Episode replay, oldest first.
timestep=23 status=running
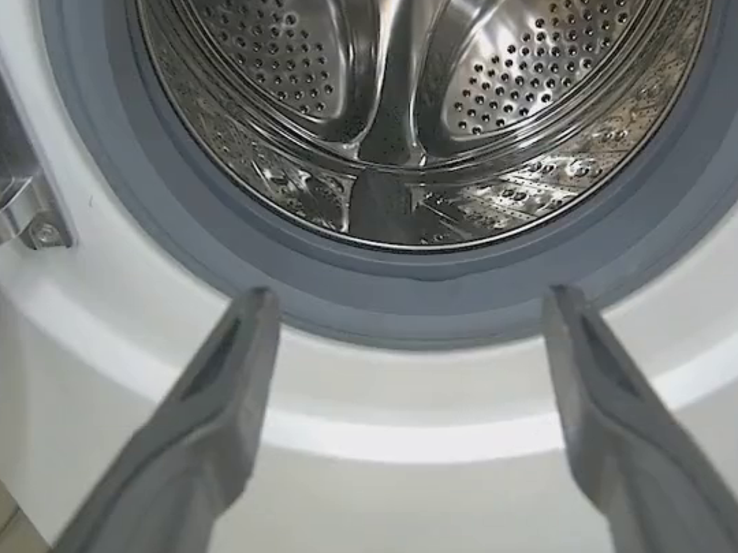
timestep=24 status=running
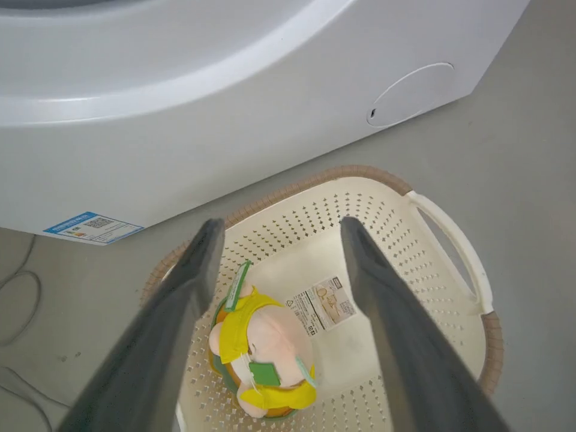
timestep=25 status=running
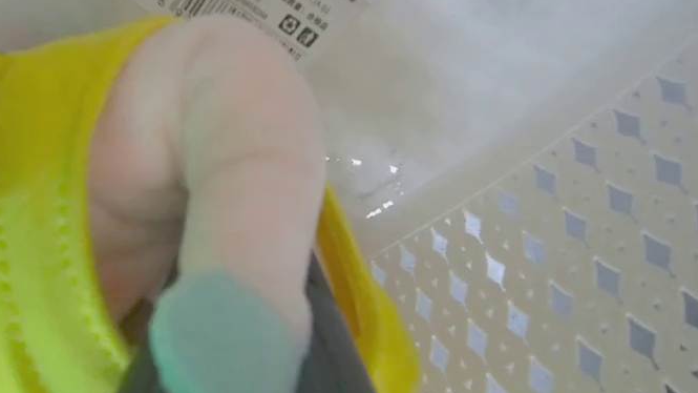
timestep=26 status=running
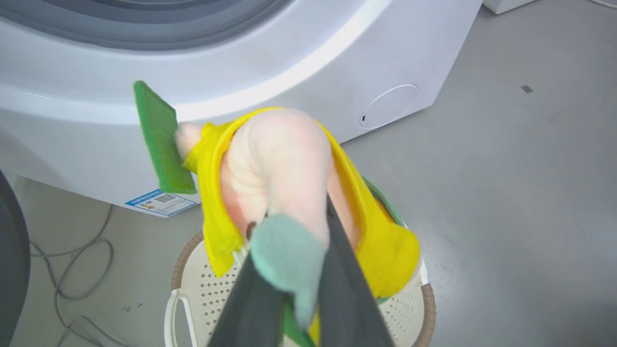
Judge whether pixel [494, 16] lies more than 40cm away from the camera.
Yes
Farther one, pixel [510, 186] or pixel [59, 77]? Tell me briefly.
I'd go with pixel [510, 186].
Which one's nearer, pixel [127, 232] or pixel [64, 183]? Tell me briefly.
The nearer one is pixel [64, 183].
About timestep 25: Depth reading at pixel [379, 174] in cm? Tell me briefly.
Close to 20.5cm.
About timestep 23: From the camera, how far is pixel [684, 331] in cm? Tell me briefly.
About 38.3cm.
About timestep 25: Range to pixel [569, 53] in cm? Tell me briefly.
It's roughly 16.6cm from the lens.
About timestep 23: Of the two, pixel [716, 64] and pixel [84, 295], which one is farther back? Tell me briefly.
Pixel [84, 295], it's more distant.
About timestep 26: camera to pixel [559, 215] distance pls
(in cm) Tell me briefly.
Around 38.2cm.
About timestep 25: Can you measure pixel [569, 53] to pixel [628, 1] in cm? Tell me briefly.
Roughly 2.0cm.
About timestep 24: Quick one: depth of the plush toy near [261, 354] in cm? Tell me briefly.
Estimated at 29.0cm.
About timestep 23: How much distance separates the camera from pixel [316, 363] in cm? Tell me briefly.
41.5cm from the camera.
